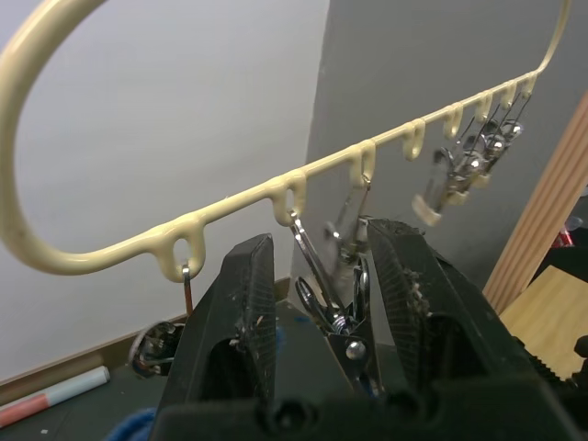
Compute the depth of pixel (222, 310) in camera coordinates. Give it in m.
~0.071 meters
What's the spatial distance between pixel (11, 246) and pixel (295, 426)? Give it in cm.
~7.7 centimeters
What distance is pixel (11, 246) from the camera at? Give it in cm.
~8.3 centimeters
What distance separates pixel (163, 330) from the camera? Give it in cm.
~13.5 centimeters
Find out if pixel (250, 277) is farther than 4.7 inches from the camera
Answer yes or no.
no
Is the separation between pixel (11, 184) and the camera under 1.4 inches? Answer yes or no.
no
